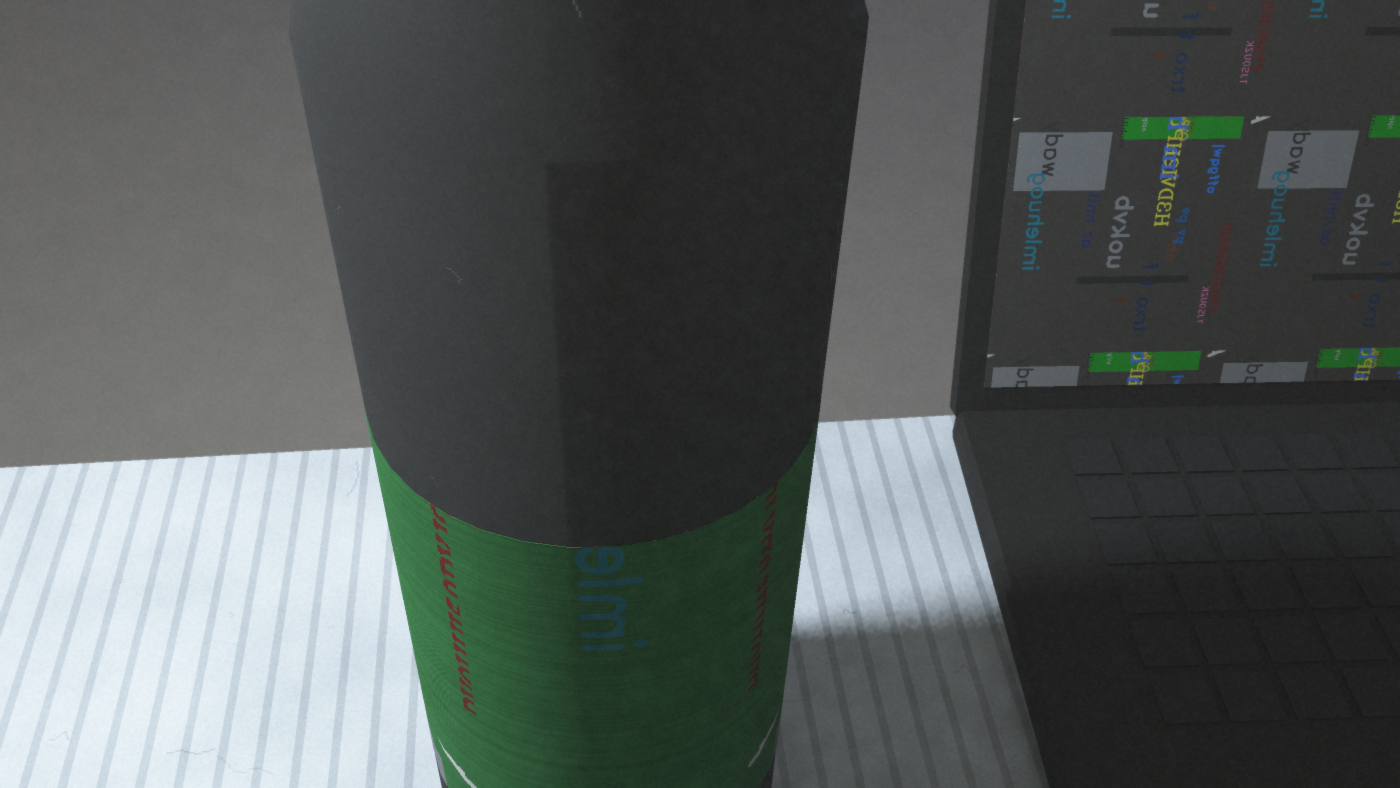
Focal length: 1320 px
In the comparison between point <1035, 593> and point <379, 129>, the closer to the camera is point <379, 129>.
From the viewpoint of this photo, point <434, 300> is 19 cm away.
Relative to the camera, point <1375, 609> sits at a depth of 40 cm.
